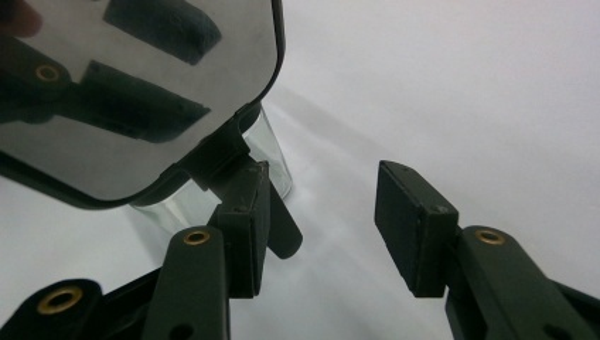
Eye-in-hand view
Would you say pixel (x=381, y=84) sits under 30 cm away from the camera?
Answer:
Yes
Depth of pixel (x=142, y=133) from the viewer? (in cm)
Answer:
The depth of pixel (x=142, y=133) is 7.3 cm.
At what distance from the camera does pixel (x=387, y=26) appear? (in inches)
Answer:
The estimated depth of pixel (x=387, y=26) from the camera is 10.3 in.
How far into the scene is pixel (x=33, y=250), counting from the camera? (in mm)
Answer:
Measured from the camera, pixel (x=33, y=250) is 203 mm away.
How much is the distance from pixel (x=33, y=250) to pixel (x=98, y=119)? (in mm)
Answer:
Pixel (x=98, y=119) lies at a distance from pixel (x=33, y=250) of about 205 mm.
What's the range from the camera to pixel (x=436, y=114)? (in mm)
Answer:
Relative to the camera, pixel (x=436, y=114) sits at a depth of 198 mm.
